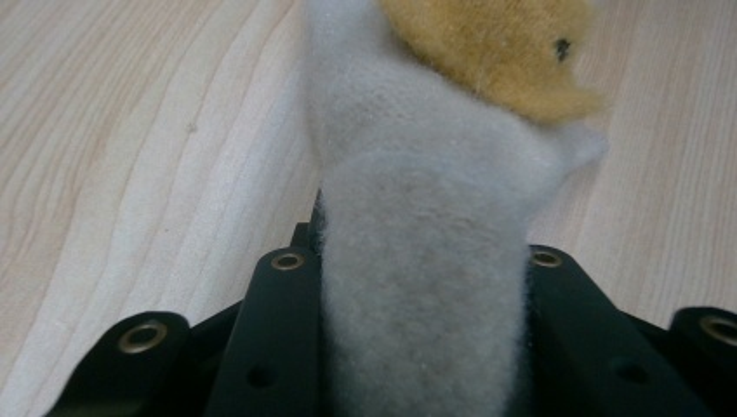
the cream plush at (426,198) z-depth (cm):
7.0
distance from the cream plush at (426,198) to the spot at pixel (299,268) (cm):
3.0
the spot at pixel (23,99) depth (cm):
14.7
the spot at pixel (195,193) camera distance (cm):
13.9
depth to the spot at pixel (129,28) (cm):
15.8
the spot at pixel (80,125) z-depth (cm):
14.5
